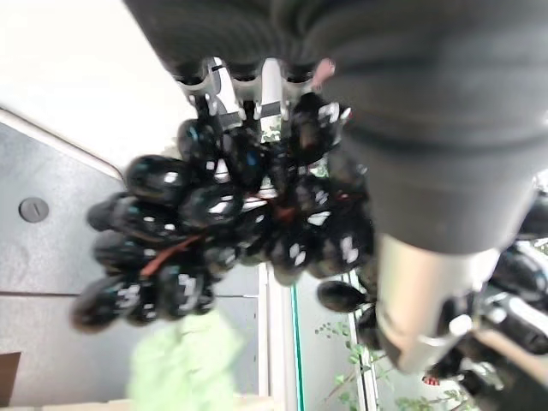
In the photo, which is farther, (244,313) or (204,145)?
(244,313)

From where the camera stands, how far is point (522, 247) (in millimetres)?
107

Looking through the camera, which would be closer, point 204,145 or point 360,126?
point 360,126

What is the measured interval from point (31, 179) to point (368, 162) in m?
0.336

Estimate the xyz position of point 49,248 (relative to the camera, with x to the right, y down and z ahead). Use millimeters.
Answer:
(-231, 28, 270)

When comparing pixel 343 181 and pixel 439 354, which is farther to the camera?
pixel 343 181

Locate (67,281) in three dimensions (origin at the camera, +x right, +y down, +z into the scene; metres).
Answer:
(-0.222, 0.063, 0.281)

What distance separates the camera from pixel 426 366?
8.7 cm

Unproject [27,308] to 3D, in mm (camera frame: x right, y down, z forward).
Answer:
(-229, 80, 244)

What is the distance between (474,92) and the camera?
43 mm

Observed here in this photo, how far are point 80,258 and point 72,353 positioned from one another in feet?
0.320

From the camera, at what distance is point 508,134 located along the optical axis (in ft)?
0.149

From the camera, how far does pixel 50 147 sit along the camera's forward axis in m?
0.288

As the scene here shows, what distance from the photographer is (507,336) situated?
0.340 ft

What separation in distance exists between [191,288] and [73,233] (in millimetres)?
276

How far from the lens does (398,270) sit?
70 mm

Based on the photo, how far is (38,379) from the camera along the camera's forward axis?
241 millimetres

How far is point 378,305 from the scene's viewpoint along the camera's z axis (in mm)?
87

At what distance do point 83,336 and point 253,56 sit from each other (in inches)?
13.41

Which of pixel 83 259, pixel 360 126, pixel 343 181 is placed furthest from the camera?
pixel 83 259

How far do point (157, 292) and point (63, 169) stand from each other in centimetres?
29.1

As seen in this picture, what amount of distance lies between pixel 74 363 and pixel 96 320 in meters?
0.257

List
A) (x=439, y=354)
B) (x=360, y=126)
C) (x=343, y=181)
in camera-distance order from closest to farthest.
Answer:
(x=360, y=126)
(x=439, y=354)
(x=343, y=181)
